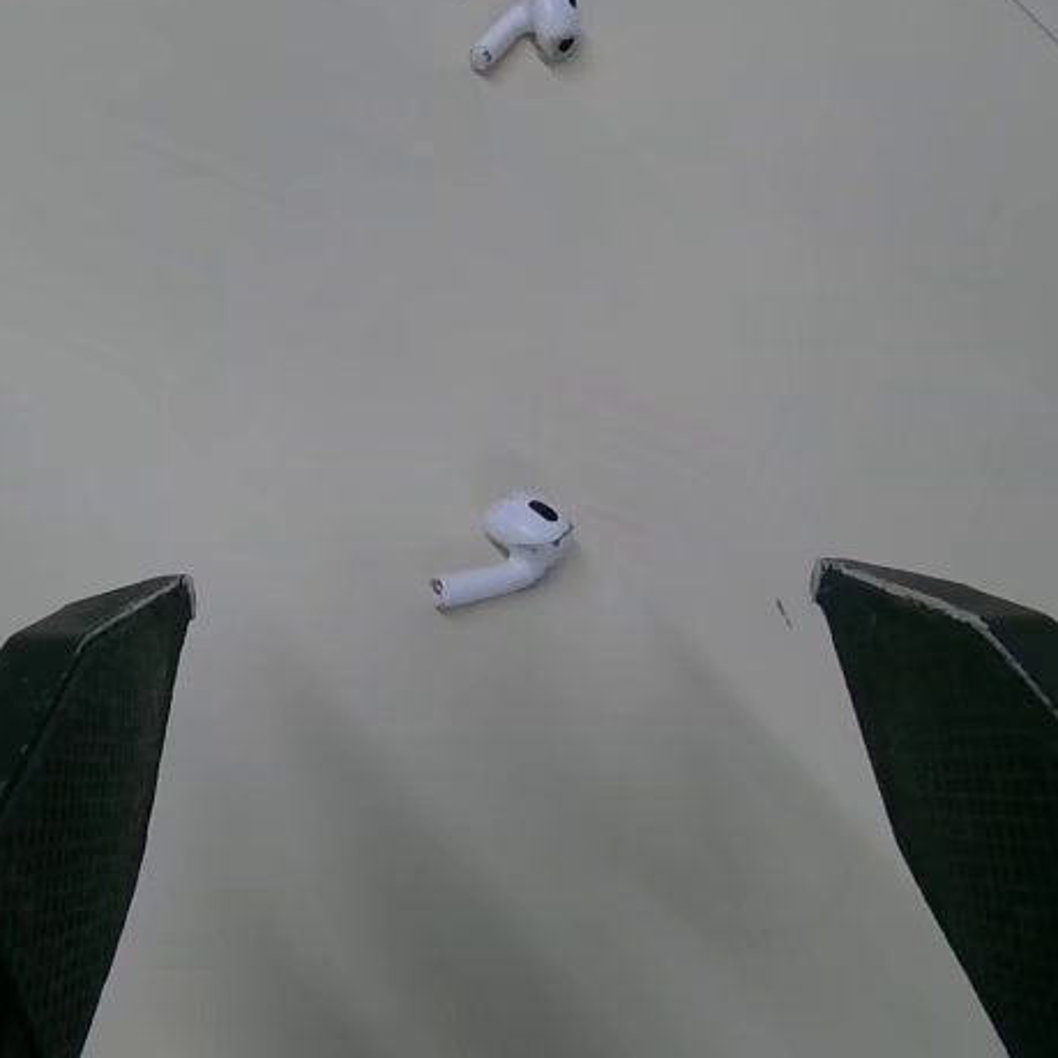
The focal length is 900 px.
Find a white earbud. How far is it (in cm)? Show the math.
Location: (522, 522)
Opposite edges: (451, 607), (550, 508)
Apparent size = √((550 − 451)² + (607 − 508)²) = 140 px
Actual size ≈ 2.7 cm
Depth = focal length × actual size / apparent size = 900 × 2.7 / 140 = 17.4 cm
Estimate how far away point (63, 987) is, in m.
0.07
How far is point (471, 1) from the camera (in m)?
0.22
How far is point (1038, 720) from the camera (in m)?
0.07
